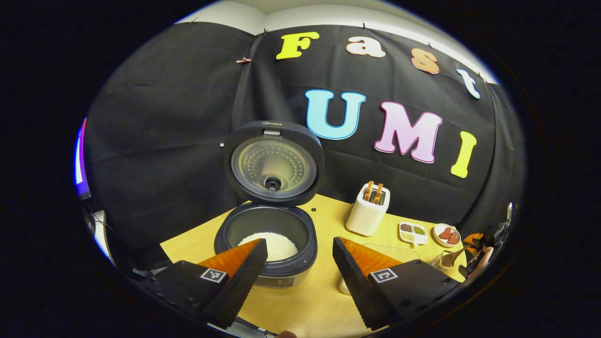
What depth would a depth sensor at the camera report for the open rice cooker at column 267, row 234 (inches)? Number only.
15.7
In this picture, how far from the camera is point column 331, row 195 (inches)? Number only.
32.0
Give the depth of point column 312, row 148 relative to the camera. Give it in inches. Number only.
11.0
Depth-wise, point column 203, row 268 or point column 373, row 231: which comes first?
point column 203, row 268
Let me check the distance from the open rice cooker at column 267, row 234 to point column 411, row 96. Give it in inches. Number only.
37.0
